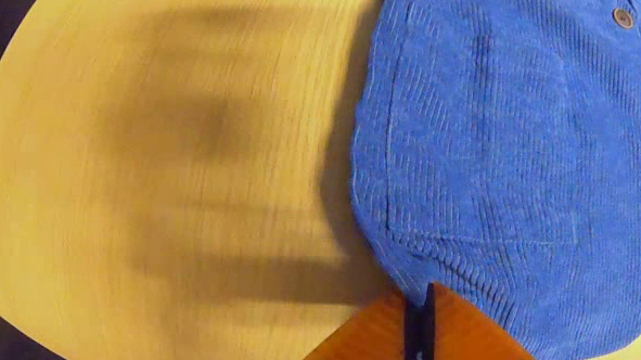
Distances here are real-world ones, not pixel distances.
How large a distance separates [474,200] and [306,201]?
9.0 centimetres

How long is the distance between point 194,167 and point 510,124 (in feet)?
0.604

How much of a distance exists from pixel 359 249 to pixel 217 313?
97 mm

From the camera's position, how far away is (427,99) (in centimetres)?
17.4

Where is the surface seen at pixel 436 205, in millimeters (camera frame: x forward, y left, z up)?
(166, -57, -15)

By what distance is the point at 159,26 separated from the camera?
0.215 m

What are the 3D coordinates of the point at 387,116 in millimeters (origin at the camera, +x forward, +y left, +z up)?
(175, -34, 38)

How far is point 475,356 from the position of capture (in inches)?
3.34

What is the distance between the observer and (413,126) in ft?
0.568

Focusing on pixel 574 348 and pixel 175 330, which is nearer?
pixel 574 348

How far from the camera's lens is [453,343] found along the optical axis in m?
0.094

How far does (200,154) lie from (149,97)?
6.4cm

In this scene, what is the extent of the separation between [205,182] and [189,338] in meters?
0.111

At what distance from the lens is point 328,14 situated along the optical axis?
0.203 metres

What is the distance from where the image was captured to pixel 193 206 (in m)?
0.195

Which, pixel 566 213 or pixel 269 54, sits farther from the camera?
pixel 269 54

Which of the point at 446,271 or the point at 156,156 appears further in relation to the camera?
the point at 156,156

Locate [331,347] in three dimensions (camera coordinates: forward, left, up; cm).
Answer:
(10.2, 0.0, -6.1)

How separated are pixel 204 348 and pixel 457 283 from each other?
160 mm

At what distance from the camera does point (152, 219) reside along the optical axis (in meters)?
0.197

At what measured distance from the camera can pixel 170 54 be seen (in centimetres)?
21.0
